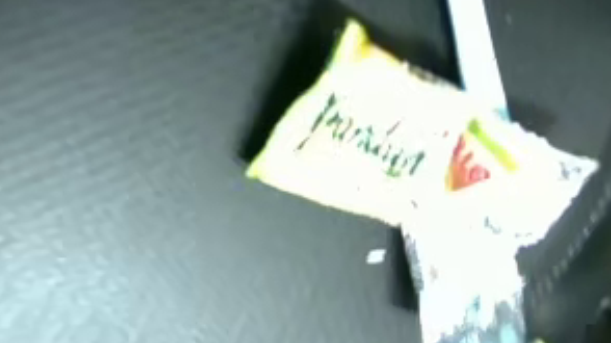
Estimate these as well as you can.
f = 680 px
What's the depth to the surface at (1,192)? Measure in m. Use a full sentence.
The surface at (1,192) sits 0.183 meters from the camera.

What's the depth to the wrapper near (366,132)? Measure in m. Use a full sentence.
The wrapper near (366,132) sits 0.218 meters from the camera.

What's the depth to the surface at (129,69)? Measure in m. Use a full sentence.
The surface at (129,69) sits 0.188 meters from the camera.

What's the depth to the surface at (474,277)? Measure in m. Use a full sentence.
The surface at (474,277) sits 0.249 meters from the camera.

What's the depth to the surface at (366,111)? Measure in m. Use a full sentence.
The surface at (366,111) sits 0.215 meters from the camera.

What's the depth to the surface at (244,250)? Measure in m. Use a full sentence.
The surface at (244,250) sits 0.221 meters from the camera.

